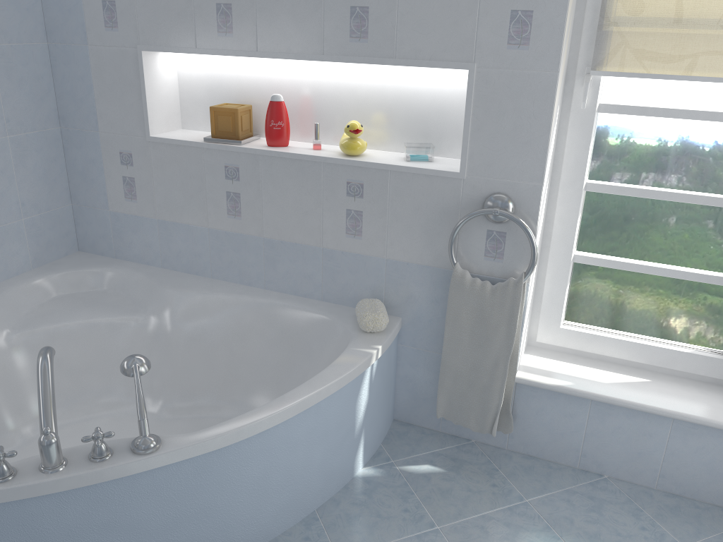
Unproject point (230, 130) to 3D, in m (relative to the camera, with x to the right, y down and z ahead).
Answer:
(-0.49, -0.53, 2.35)

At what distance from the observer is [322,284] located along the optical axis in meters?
2.38

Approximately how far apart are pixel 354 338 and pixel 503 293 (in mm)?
524

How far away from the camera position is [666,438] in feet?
6.75

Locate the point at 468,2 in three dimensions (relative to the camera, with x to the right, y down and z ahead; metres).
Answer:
(0.32, -0.79, 1.84)

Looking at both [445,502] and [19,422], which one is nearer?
[445,502]

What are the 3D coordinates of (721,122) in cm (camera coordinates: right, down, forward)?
(108, -44, 187)

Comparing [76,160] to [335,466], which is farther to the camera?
[76,160]

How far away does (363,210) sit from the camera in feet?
7.24

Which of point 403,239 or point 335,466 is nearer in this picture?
point 335,466

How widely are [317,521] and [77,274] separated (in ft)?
4.85

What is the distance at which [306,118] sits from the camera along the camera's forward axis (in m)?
2.38

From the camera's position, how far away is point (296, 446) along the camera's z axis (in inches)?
72.5

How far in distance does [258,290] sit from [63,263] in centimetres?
90

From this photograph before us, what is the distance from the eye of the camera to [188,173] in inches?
96.4

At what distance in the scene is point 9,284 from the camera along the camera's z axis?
8.12 ft

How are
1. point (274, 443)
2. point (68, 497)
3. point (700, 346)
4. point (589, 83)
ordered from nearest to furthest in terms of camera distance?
1. point (68, 497)
2. point (274, 443)
3. point (589, 83)
4. point (700, 346)

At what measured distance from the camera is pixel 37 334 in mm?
2318

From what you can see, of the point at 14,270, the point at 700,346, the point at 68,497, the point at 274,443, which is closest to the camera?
the point at 68,497

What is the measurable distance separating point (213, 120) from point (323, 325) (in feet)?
2.87

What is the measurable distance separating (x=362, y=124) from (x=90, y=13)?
1.12 m

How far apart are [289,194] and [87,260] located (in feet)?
3.44

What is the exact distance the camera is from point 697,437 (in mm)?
2018
